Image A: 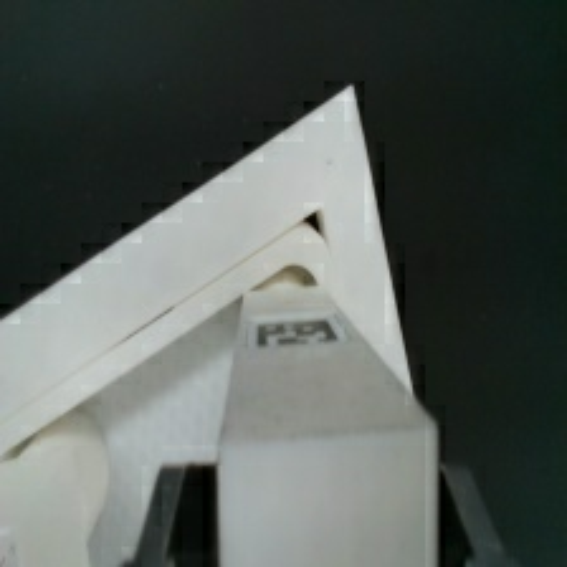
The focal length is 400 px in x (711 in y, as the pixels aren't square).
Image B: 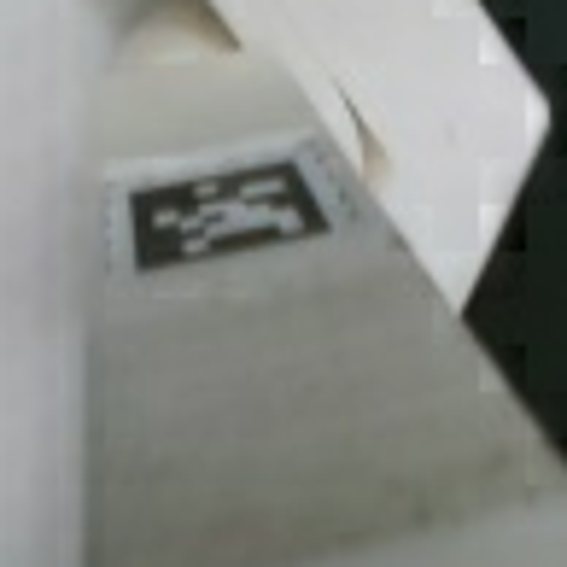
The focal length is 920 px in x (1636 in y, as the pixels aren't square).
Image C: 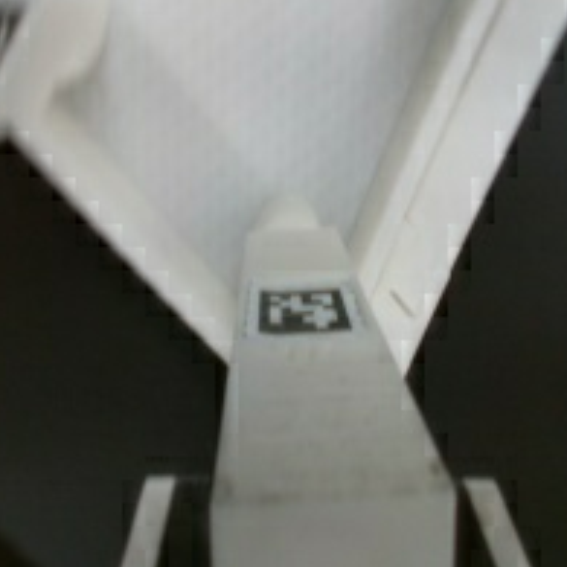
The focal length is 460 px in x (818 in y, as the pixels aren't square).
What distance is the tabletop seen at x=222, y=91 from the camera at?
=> 17.8 cm
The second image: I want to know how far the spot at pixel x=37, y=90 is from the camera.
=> 17.3 cm
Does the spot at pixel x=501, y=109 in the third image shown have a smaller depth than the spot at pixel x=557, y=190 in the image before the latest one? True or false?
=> true
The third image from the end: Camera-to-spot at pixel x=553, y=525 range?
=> 20.1 cm
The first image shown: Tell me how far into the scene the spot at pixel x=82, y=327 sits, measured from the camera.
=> 15.6 cm
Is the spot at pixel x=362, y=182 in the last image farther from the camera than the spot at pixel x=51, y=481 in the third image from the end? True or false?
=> true
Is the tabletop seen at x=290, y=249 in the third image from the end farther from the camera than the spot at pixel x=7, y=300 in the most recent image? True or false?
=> false
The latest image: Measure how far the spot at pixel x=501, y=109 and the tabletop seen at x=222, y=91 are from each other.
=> 10.2 cm
